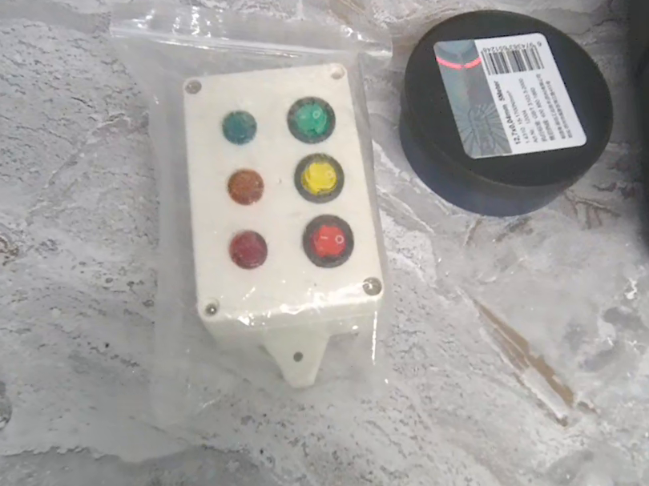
In camera coordinates, the black round puck at (506, 94) has a depth of 213 mm.
The real width of the black round puck at (506, 94) is roughly 81 mm.
